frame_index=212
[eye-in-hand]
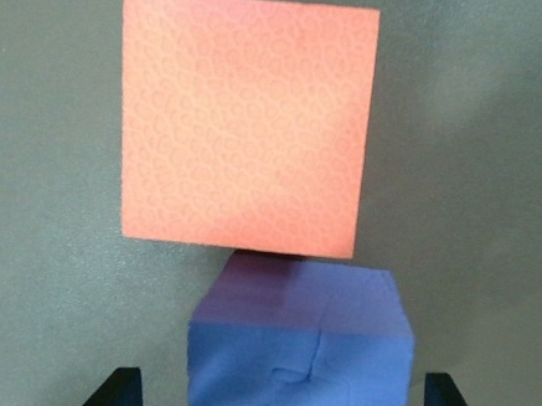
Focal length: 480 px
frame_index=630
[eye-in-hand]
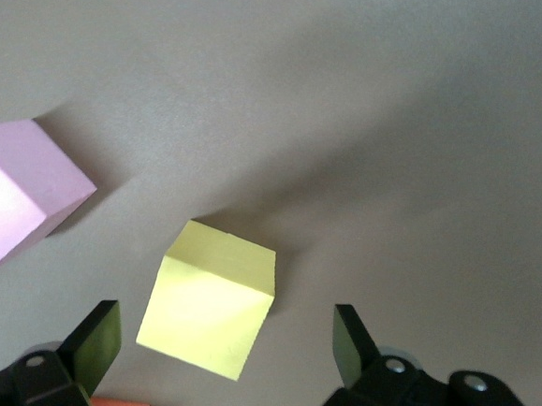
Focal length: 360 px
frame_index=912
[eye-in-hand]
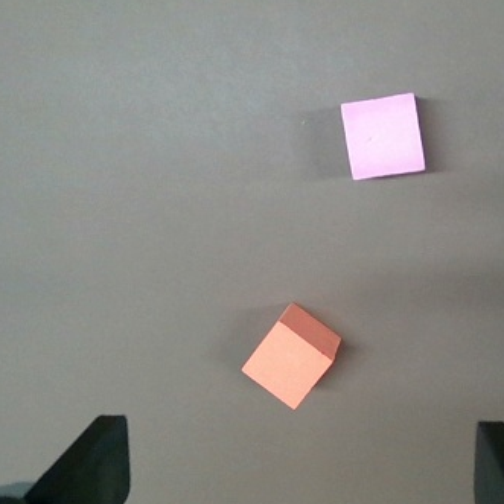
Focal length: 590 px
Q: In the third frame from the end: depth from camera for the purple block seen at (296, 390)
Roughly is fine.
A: Approximately 5 in.
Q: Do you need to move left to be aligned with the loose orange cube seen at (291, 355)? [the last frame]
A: yes
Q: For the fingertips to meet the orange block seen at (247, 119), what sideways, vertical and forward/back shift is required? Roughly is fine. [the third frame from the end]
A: It needs 0 in left, 4 in up and 2 in back.
